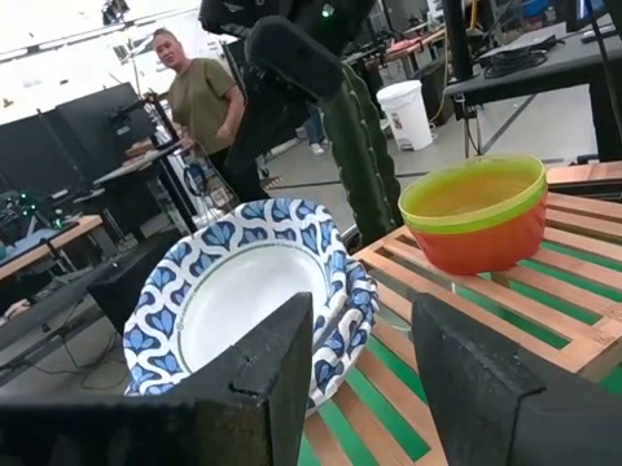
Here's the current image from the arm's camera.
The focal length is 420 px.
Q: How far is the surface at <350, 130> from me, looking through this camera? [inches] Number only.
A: 18.9
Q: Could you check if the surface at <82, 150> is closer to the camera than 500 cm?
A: yes
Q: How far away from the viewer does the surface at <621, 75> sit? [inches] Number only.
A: 35.2
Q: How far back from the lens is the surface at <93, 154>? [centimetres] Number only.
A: 327.2
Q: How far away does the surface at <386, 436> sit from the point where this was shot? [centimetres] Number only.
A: 24.2
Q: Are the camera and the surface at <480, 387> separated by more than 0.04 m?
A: yes
